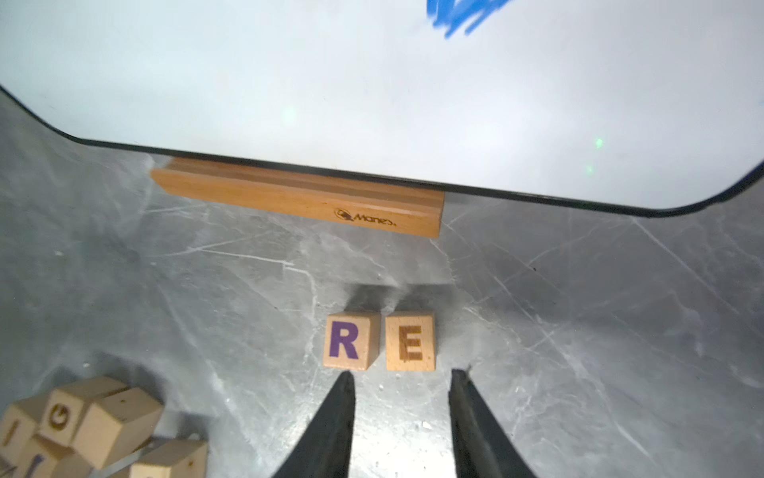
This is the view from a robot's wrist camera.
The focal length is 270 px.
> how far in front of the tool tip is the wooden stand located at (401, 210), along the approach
7.1 cm
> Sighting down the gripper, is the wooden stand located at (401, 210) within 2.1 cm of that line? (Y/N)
N
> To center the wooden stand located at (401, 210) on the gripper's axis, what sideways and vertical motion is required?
0.4 cm to the right and 3.4 cm up
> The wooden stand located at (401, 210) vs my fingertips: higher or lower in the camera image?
higher
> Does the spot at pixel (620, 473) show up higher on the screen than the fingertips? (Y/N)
N
